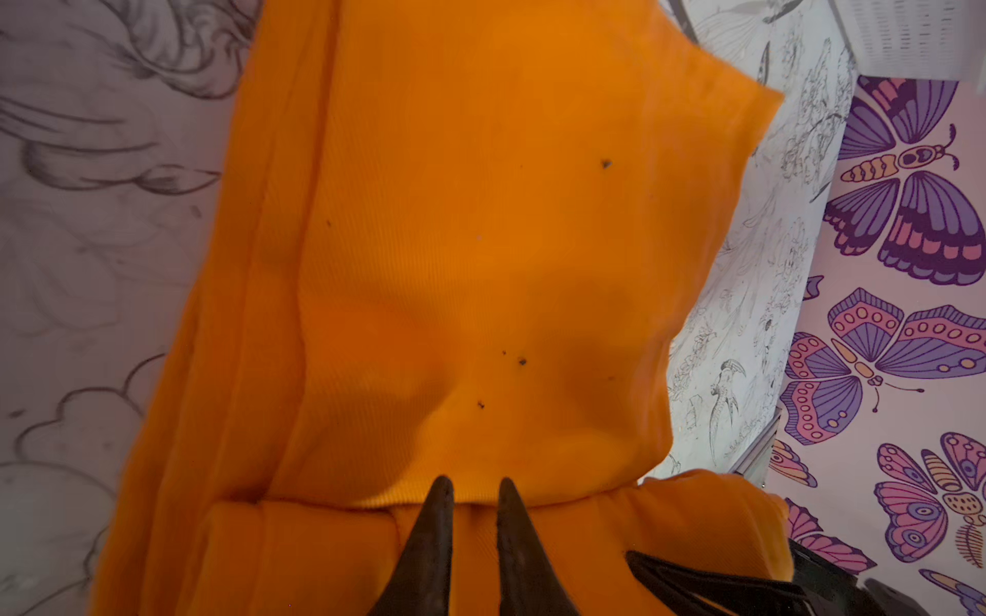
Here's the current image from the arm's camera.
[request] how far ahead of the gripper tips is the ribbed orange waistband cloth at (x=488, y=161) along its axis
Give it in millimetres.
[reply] 52
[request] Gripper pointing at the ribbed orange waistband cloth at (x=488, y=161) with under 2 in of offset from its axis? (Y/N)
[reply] N
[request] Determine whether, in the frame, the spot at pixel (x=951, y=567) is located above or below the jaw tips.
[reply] below
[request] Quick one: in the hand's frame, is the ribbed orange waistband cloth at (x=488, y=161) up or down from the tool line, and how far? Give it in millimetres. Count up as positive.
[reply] 76
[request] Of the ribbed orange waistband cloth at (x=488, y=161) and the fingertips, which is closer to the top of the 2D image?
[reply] the ribbed orange waistband cloth at (x=488, y=161)
